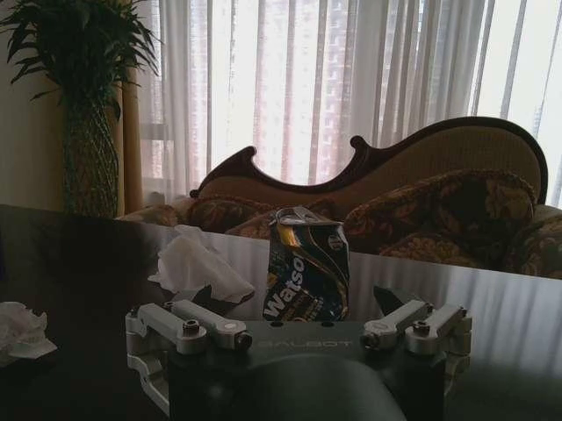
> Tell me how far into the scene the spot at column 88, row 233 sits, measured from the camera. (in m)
About 0.53 metres.
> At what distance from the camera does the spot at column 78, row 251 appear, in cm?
About 45 centimetres.
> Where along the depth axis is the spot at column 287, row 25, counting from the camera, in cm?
About 216 centimetres.
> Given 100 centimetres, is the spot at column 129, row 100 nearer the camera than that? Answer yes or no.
No.
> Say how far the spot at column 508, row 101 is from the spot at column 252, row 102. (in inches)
About 60 inches.
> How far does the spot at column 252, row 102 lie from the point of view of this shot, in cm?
About 232 centimetres.
